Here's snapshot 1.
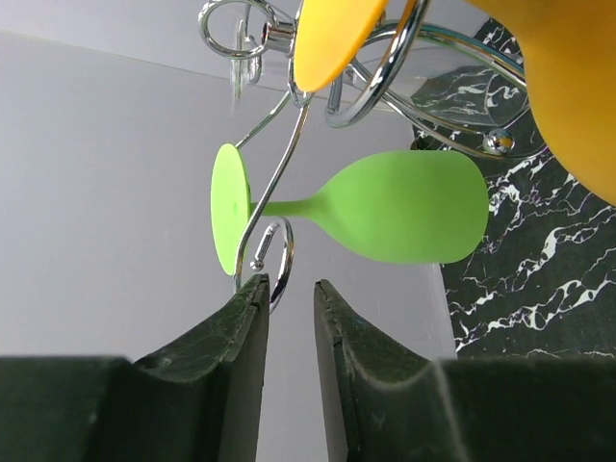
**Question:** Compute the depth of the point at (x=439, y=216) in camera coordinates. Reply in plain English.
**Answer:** Seen from the camera, the point at (x=439, y=216) lies at a depth of 264 mm.

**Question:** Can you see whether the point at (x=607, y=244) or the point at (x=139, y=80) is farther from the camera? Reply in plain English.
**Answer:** In terms of distance to the camera, between the point at (x=607, y=244) and the point at (x=139, y=80) the larger belongs to the point at (x=139, y=80).

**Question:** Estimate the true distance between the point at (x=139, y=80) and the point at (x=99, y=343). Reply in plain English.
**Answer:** The vector from the point at (x=139, y=80) to the point at (x=99, y=343) has a length of 353 mm.

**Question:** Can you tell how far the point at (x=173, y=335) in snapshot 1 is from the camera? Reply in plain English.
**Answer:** The point at (x=173, y=335) in snapshot 1 appears at a camera distance of 453 mm.

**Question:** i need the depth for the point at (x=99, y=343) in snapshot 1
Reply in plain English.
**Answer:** From where the picture was taken, the point at (x=99, y=343) in snapshot 1 is about 425 mm away.

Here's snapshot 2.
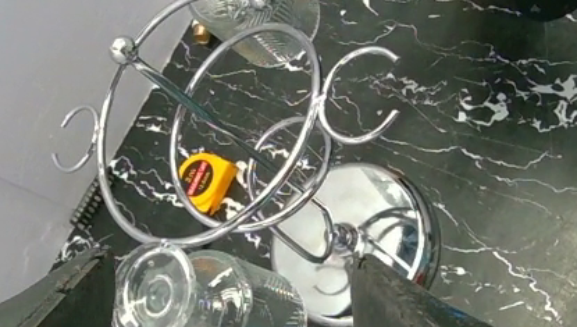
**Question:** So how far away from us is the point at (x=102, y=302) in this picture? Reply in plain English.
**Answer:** Relative to the camera, the point at (x=102, y=302) sits at a depth of 133 mm.

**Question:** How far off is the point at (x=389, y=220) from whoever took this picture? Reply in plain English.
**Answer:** The point at (x=389, y=220) is at a depth of 500 mm.

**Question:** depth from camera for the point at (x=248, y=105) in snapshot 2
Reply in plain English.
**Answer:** The distance from the camera to the point at (x=248, y=105) in snapshot 2 is 636 mm.

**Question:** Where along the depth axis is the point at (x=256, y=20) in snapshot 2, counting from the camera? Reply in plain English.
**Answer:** The point at (x=256, y=20) in snapshot 2 sits 381 mm from the camera.

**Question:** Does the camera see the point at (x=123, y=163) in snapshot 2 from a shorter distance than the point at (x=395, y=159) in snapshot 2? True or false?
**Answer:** False.

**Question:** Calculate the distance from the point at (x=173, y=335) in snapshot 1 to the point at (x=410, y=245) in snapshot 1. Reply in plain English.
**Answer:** Between the point at (x=173, y=335) in snapshot 1 and the point at (x=410, y=245) in snapshot 1, the distance is 301 mm.

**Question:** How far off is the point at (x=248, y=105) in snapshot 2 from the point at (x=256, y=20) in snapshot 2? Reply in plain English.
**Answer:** Going straight from the point at (x=256, y=20) in snapshot 2 to the point at (x=248, y=105) in snapshot 2 covers 257 mm.

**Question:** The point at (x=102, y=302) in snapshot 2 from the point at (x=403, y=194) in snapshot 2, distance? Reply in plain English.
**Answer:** From the point at (x=102, y=302) in snapshot 2 to the point at (x=403, y=194) in snapshot 2 it is 396 mm.

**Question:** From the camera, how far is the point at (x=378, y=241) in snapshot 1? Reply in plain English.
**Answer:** The distance between the lens and the point at (x=378, y=241) in snapshot 1 is 265 mm.

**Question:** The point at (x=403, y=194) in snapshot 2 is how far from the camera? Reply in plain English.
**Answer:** The range from the camera to the point at (x=403, y=194) in snapshot 2 is 505 mm.

